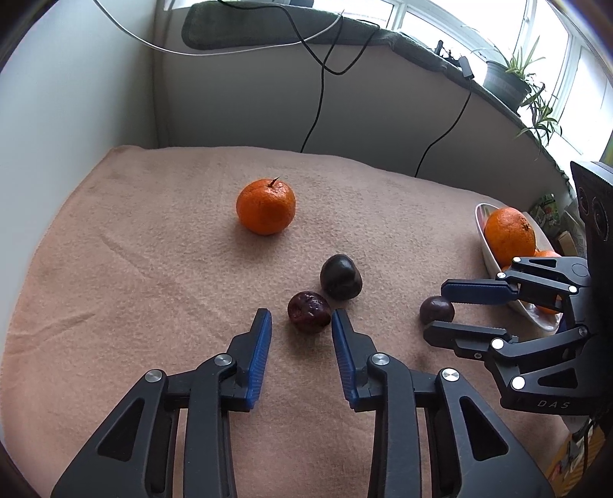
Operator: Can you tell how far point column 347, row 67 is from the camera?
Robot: roughly 9.9 inches
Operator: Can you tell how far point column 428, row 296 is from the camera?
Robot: roughly 6.2 inches
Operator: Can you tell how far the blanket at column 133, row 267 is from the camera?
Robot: roughly 4.9 inches
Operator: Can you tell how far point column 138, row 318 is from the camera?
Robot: roughly 4.2 inches
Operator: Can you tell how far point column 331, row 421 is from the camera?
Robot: roughly 3.8 inches
